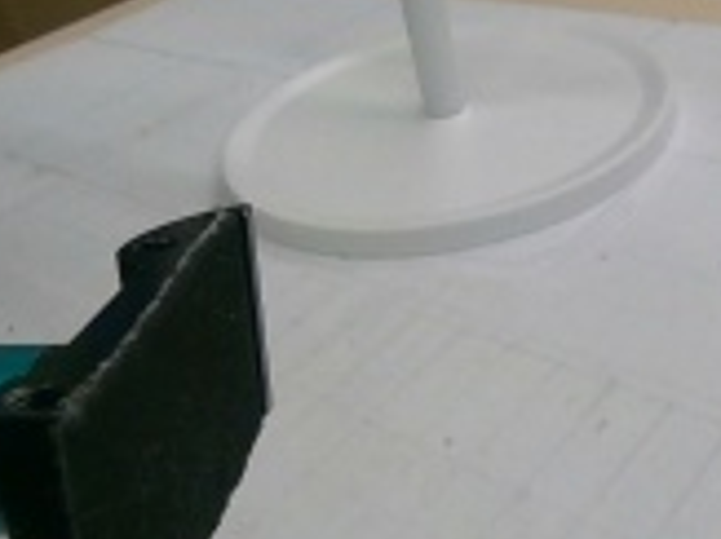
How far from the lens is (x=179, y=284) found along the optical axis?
87 mm

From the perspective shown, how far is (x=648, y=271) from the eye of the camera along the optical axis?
0.32m

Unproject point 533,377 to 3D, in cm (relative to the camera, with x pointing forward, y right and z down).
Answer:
(29.3, 5.4, 3.3)

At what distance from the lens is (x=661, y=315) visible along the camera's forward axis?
0.30m

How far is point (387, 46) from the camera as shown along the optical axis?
0.52 meters

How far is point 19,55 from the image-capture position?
2.331ft

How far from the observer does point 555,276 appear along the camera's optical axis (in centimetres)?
33.3

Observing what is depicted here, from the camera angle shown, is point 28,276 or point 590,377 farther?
point 28,276

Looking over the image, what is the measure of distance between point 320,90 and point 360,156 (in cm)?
8.7

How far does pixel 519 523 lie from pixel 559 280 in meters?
0.11

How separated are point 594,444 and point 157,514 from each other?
0.20 metres

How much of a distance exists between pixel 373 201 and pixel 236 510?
0.480 ft

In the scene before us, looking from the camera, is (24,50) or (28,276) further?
(24,50)

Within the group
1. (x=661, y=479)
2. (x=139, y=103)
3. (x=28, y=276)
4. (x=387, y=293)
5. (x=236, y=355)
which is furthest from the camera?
(x=139, y=103)

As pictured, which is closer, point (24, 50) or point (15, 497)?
point (15, 497)

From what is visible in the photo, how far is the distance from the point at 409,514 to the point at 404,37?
0.36m

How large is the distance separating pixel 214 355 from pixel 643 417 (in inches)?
7.89

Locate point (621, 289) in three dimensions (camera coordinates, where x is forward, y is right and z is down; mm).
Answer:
(317, 89, 7)

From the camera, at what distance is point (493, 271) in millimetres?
344

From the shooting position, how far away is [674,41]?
468 millimetres

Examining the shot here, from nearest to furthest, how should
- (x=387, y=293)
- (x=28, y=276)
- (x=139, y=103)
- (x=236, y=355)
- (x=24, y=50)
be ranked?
(x=236, y=355) < (x=387, y=293) < (x=28, y=276) < (x=139, y=103) < (x=24, y=50)

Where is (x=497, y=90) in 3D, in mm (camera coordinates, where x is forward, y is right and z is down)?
(444, 65, -84)

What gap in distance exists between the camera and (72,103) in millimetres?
585
